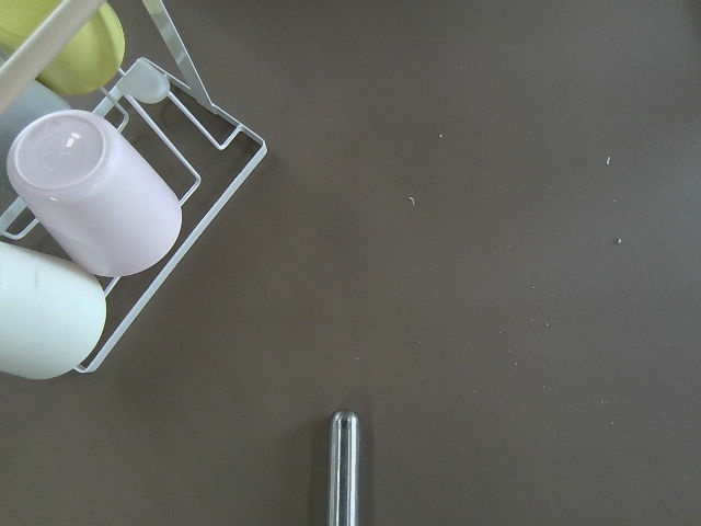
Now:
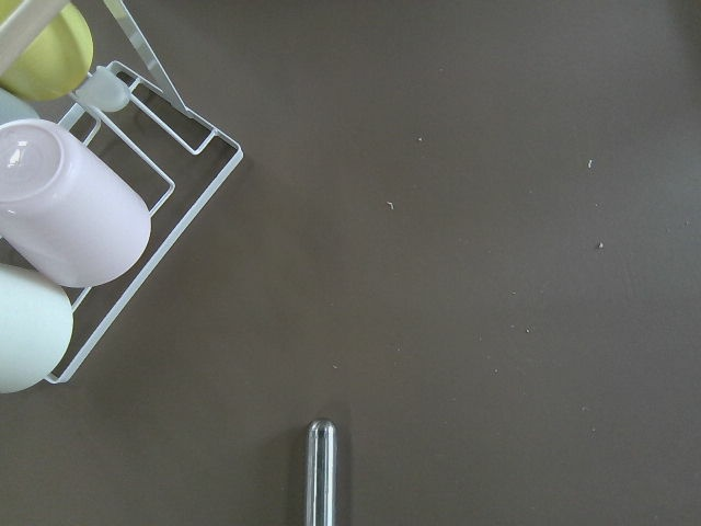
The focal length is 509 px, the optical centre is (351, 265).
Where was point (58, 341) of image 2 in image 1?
[91, 330]
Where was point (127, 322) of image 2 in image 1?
[153, 313]
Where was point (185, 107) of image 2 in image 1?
[211, 103]
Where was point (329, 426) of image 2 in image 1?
[351, 417]
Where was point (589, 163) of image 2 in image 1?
[608, 160]
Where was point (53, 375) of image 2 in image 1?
[81, 365]
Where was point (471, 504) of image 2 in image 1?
[491, 495]
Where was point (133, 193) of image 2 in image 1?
[165, 185]
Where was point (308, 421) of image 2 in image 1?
[331, 411]
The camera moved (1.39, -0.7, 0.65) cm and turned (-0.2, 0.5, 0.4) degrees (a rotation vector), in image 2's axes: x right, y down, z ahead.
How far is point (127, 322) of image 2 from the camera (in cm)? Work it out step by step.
Same point in image 1: (153, 313)
Lens distortion: small
Corrected for the turn = (153, 313) rotated by (0.2, -0.5, -0.4) degrees = (148, 313)
Shift in x = 148 - 127 = 21 px
Pixels from centre = 148 - 351 = -203 px
Depth = (focal length · move right - pixels from centre · move ahead) / shift = (509 · 1.39 - (-203) · 0.65) / 21 = (707.51 - (-131.95)) / 21 = 839.46 / 21 = 40.0 cm
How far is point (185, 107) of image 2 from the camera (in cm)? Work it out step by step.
Same point in image 1: (211, 103)
Lens distortion: small
Corrected for the turn = (211, 103) rotated by (0.2, -0.5, -0.4) degrees = (205, 102)
Shift in x = 205 - 185 = 20 px
Pixels from centre = 205 - 351 = -146 px
Depth = (focal length · move right - pixels from centre · move ahead) / shift = (509 · 1.39 - (-146) · 0.65) / 20 = (707.51 - (-94.9)) / 20 = 802.41 / 20 = 40.1 cm
